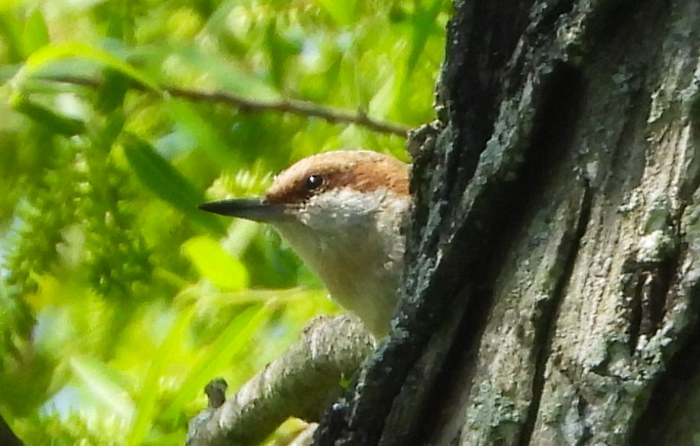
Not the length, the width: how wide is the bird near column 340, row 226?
around 0.032 m

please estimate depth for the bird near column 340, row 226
around 0.281 m

